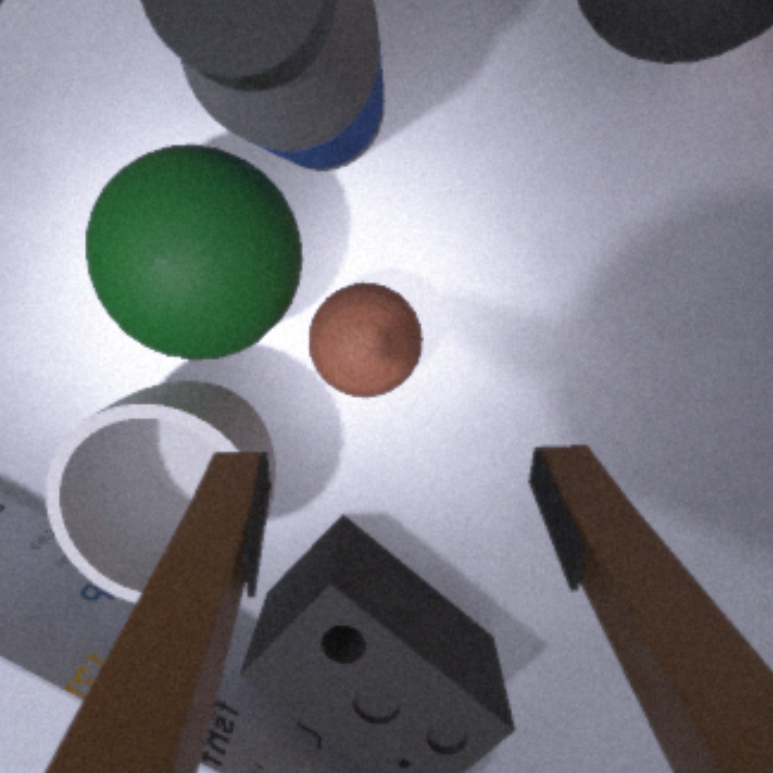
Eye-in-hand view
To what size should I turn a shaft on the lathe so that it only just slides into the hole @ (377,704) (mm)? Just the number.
17

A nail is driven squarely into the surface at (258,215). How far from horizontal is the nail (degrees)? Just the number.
34

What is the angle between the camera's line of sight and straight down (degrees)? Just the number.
15

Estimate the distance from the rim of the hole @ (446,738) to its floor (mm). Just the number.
4

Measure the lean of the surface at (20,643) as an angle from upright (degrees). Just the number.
0

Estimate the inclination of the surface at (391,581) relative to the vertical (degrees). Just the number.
0

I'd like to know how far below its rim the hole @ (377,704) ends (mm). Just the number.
3

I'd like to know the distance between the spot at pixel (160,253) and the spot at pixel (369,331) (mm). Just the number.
67

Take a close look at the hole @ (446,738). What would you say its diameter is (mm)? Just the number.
14

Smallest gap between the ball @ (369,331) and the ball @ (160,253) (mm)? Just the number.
9

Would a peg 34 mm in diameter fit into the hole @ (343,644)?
nope

